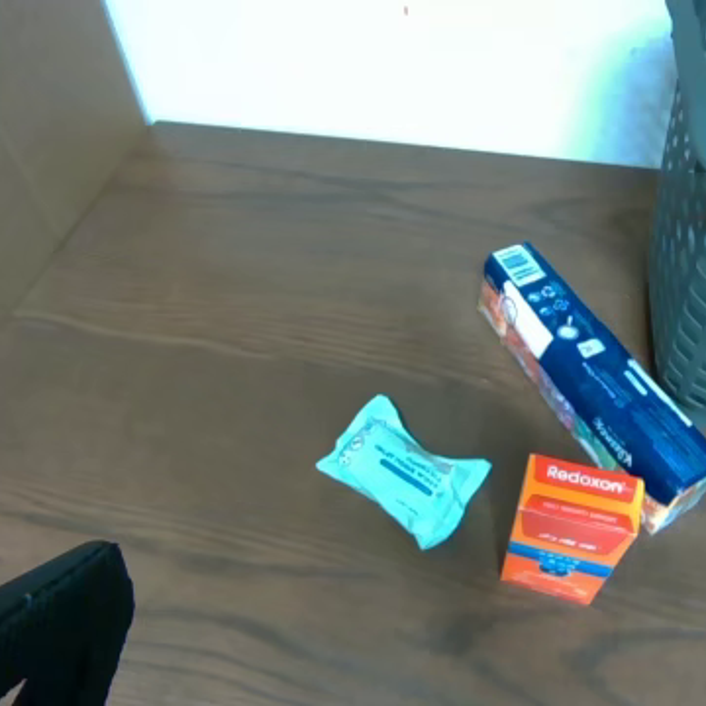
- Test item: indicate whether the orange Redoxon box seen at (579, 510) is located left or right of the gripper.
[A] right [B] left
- A
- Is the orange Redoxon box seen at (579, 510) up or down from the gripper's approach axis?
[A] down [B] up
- A
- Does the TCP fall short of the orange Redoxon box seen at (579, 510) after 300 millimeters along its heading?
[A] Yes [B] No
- B
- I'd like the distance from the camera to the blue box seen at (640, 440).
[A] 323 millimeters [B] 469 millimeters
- B
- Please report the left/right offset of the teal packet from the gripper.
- left 9 millimeters
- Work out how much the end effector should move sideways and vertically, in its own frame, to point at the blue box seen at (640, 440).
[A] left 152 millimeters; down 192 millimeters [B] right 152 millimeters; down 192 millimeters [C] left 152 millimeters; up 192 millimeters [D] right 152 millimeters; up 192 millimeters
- B
